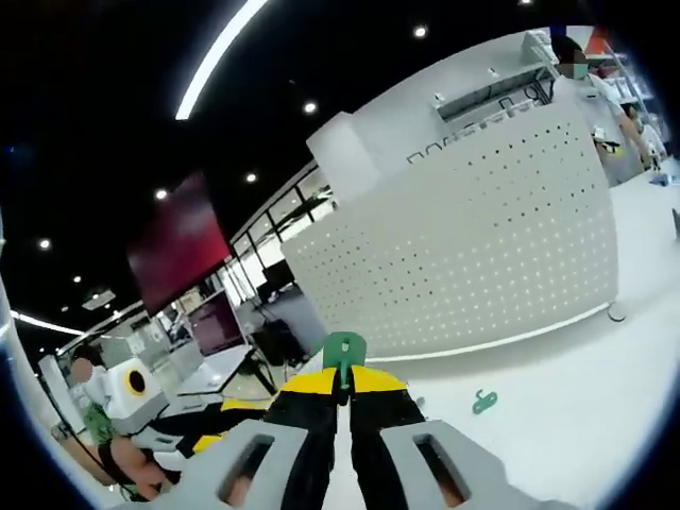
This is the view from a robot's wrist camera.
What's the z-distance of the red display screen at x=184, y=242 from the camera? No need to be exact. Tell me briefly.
0.64m or so.
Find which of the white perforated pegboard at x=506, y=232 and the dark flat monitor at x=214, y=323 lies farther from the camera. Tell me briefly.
The dark flat monitor lies farther out.
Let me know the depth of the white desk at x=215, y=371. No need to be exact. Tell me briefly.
It's 0.65m away.
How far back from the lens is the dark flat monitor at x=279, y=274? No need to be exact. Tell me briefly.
Around 3.00m.
